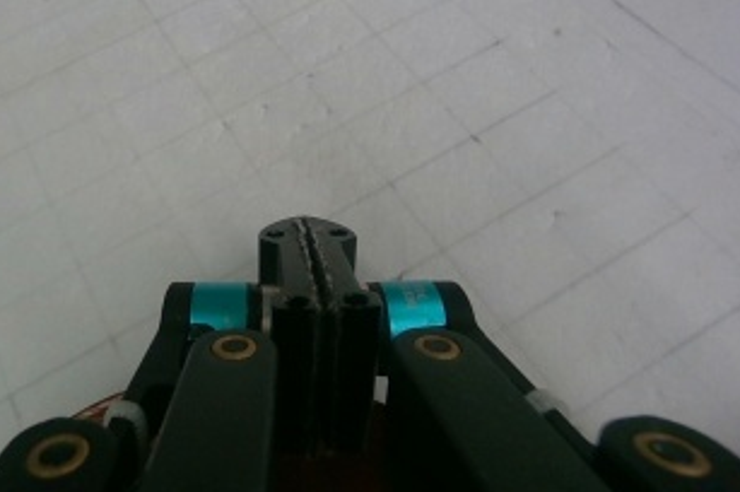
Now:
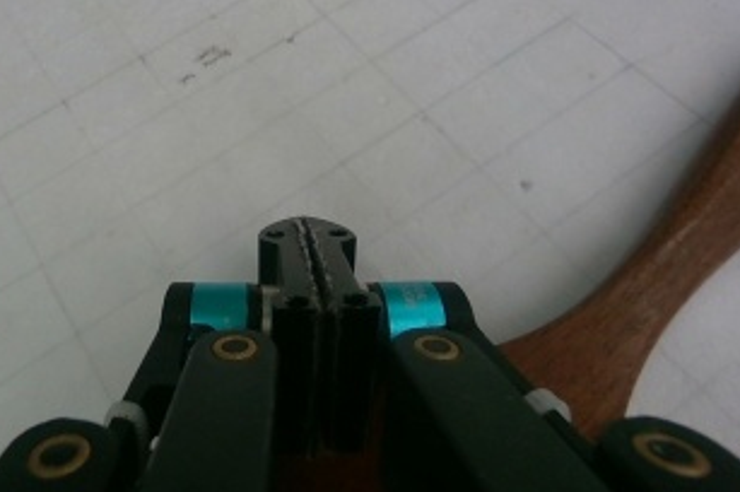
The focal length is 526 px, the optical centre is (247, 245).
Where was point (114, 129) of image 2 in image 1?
hidden
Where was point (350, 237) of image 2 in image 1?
on the gripper
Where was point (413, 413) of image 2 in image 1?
on the gripper
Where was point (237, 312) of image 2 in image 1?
on the gripper
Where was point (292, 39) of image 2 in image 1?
hidden
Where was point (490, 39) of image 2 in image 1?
[661, 313]
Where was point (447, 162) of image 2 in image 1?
out of view
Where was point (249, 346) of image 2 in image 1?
on the gripper
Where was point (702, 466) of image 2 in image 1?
on the gripper
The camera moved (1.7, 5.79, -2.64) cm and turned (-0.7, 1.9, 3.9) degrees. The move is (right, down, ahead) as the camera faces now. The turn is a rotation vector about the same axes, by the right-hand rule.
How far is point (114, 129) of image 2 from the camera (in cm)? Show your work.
Same point in image 1: hidden, so can't triangulate
Estimated depth ≈ 13.2 cm
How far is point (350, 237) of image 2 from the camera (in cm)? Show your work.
Same point in image 1: it moves with the camera, so can't triangulate
Estimated depth ≈ 8.9 cm
